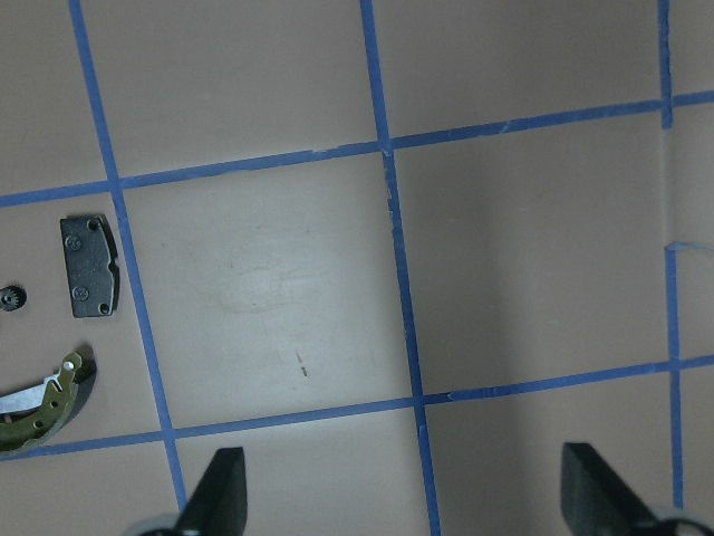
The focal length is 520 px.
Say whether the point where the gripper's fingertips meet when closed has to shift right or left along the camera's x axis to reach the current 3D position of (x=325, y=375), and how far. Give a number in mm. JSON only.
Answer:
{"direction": "left", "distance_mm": 45}

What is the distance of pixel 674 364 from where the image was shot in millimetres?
483

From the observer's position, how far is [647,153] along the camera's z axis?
17.70 inches

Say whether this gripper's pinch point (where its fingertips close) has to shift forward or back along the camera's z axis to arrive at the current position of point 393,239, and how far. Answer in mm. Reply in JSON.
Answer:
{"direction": "forward", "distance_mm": 303}

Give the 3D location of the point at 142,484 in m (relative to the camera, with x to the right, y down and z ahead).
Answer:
(-0.213, 0.209, 0.506)

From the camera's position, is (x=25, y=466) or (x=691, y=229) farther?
(x=25, y=466)

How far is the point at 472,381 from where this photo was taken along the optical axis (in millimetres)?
487

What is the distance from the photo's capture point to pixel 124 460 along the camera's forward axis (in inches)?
19.74

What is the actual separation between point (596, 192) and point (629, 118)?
0.067m

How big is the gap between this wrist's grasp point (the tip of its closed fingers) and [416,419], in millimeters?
346

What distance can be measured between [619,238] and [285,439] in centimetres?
36.1

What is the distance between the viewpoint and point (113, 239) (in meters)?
0.463

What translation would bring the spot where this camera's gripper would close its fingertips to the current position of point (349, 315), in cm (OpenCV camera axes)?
(-2.2, -1.6, 31.5)

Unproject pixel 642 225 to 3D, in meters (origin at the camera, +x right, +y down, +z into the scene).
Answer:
(0.251, -0.040, 0.460)

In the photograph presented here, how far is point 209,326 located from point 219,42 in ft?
0.812

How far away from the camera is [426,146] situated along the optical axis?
44.9 centimetres

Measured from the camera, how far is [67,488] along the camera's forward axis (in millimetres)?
506

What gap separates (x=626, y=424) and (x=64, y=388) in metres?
0.525

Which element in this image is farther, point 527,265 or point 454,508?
point 454,508

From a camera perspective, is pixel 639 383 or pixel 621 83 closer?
pixel 621 83

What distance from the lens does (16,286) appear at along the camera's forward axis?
0.470 m

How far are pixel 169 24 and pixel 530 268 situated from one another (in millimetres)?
376

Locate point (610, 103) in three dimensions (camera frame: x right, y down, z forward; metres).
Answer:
(0.215, -0.143, 0.442)

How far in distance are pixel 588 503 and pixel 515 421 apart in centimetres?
38.7

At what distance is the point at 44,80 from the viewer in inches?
17.31
